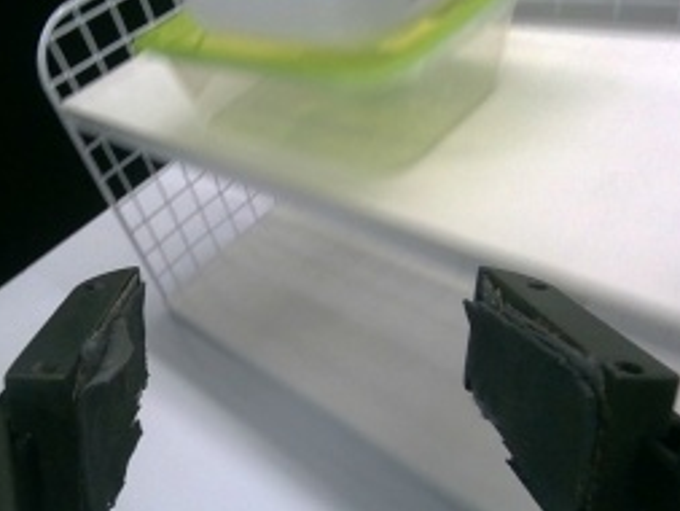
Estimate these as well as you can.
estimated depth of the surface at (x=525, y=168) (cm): 23.7
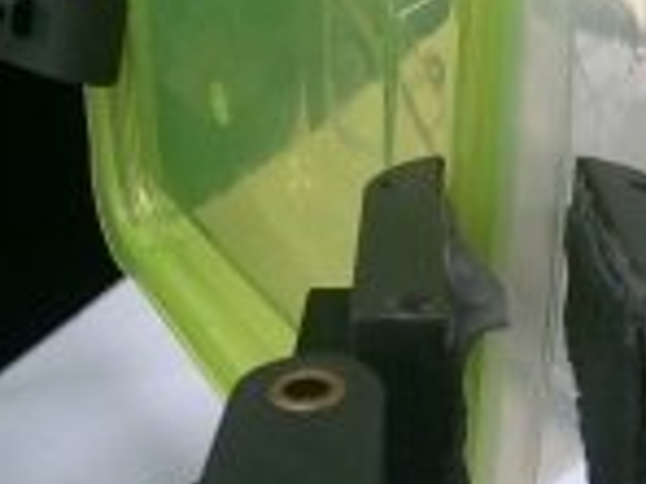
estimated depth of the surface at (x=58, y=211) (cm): 134.7
